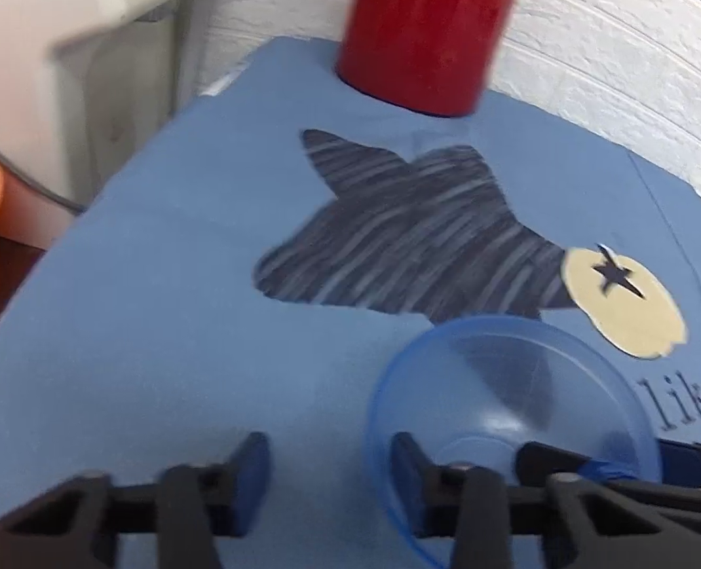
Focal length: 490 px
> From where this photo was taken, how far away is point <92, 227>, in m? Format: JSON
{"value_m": 0.217}
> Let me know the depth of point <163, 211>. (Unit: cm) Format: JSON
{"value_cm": 23.5}
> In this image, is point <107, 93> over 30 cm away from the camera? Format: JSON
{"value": true}
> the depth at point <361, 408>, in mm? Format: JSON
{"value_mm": 185}
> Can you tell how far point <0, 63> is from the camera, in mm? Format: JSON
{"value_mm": 273}
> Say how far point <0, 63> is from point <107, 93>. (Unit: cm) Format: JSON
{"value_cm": 12.0}
